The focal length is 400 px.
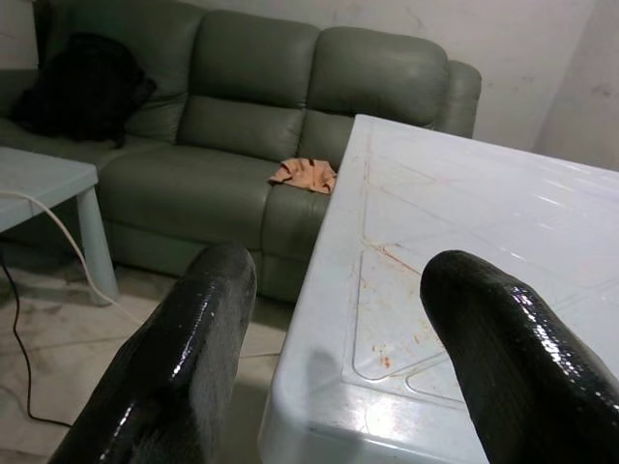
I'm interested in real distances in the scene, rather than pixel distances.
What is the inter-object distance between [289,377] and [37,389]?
1.076m

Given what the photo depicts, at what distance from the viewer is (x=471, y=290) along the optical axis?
8.1 centimetres

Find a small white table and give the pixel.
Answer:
[48,183]

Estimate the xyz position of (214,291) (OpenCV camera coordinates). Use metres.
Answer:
(-0.018, 0.011, 0.074)

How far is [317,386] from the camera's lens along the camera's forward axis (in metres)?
0.185

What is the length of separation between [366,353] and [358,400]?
34mm

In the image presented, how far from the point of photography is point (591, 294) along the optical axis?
31.9 cm

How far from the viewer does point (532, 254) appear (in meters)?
0.374

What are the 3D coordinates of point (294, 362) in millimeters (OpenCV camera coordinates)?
(-8, 66, 197)

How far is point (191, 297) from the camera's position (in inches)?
2.85

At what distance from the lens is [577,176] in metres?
0.736

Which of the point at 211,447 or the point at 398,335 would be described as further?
the point at 398,335

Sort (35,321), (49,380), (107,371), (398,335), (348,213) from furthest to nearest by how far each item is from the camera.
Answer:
(35,321) → (49,380) → (348,213) → (398,335) → (107,371)

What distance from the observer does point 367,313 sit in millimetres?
244

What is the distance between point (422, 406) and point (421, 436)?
0.68 inches

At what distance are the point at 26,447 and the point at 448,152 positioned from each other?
1.070 metres

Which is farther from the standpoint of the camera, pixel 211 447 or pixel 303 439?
pixel 303 439

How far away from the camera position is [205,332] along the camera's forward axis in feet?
0.212
